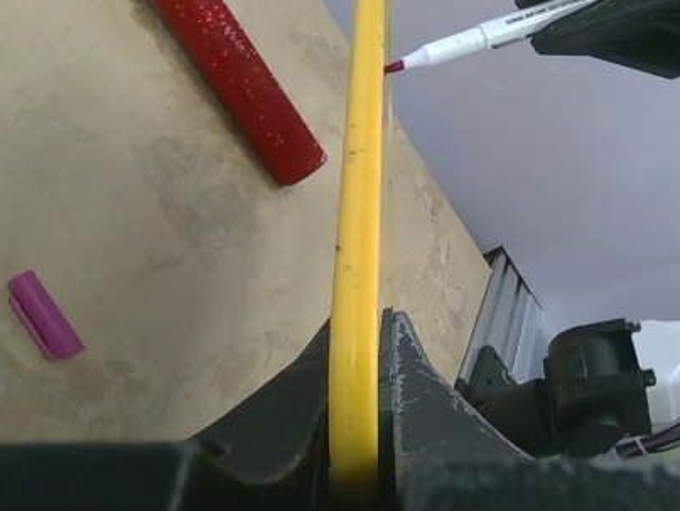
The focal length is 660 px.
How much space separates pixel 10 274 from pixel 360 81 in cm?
24.4

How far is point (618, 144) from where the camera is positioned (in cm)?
68.6

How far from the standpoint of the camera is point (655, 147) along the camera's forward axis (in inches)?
26.56

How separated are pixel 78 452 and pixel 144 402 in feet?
1.00

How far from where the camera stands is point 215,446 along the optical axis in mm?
76

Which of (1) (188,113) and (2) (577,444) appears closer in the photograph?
(1) (188,113)

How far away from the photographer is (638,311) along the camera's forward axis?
0.78 metres

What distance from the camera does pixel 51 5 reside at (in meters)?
0.38

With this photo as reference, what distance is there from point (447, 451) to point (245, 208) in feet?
1.26

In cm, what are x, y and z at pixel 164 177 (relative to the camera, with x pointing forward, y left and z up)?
(39.9, 10.2, 4.6)

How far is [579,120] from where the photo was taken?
0.69 meters

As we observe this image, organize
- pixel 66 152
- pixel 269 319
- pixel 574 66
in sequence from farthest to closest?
1. pixel 574 66
2. pixel 269 319
3. pixel 66 152

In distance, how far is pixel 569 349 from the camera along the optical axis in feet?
1.64

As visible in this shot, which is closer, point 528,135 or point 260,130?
point 260,130

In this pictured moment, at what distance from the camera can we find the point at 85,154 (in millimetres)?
360

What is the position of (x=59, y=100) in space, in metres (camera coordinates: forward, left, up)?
(0.361, 0.148, 0.083)

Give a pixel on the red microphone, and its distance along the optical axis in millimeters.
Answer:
(225, 59), 450 millimeters

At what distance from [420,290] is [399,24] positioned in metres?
0.31

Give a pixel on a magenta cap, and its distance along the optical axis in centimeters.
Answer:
(44, 316), 29.6 centimeters
